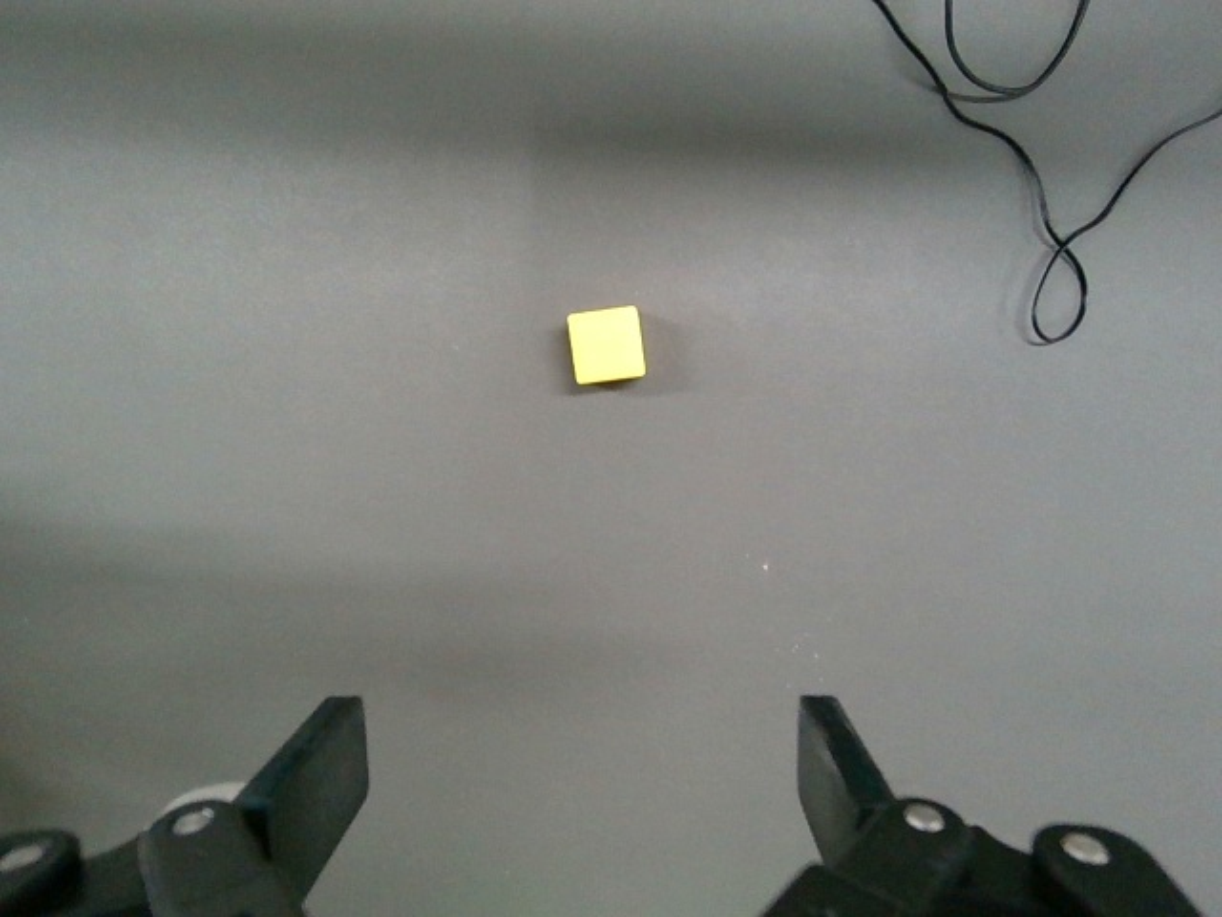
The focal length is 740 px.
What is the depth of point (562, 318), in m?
0.573
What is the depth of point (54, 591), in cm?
61.5
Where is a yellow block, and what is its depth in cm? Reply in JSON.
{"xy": [604, 335], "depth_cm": 53.0}
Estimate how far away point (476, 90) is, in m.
0.555
